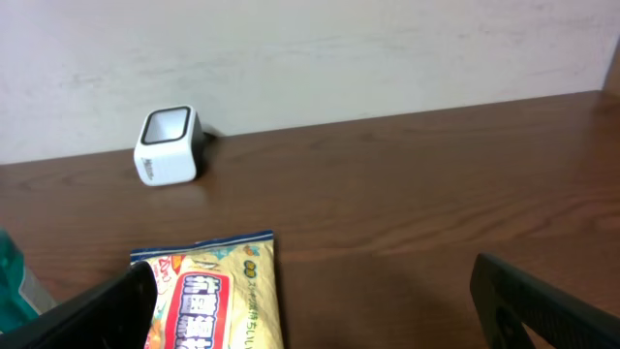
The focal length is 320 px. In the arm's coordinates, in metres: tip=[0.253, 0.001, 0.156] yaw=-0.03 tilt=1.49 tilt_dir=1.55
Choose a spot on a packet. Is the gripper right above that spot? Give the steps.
Packet: at (216, 306)
Spot straight below the gripper: below the image
Gap right in the image ≈ -0.085 m
Gap up in the image ≈ 0.088 m
Image right, in the arm's axes = (cos(yaw), sin(yaw)) = (cos(-0.03), sin(-0.03)) = (1.000, -0.030)
Image up, in the arm's axes = (-sin(yaw), cos(yaw)) = (0.030, 1.000)
Move = gap right * image right + gap up * image up = -0.085 * (1.000, -0.030) + 0.088 * (0.030, 1.000) = (-0.082, 0.091) m
Goal = tip + move = (0.253, 0.001) + (-0.082, 0.091) = (0.171, 0.092) m
Length of the move = sqrt((-0.082)^2 + 0.091^2) = 0.122 m
Lined up (within 0.02 m)? 0.122 >= 0.02, so no
